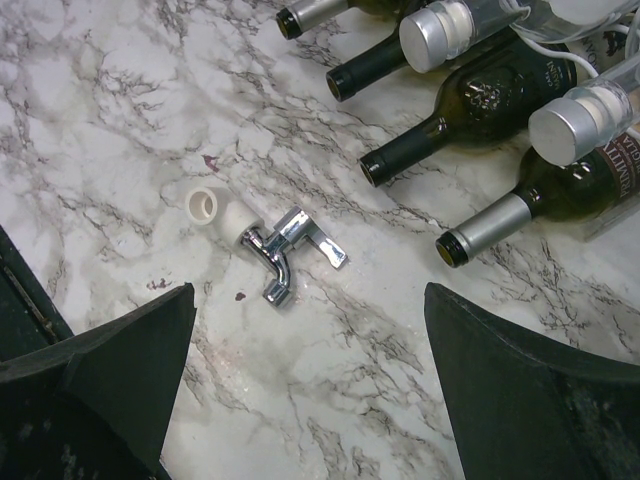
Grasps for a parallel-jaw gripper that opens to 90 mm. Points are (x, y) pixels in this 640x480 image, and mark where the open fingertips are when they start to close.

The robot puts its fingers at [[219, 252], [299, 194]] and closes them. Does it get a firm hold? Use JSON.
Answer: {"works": true}

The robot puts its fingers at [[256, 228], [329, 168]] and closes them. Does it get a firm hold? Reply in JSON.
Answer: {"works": false, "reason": "finger_hits_object"}

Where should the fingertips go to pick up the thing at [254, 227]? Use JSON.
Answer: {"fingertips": [[231, 264], [303, 198]]}

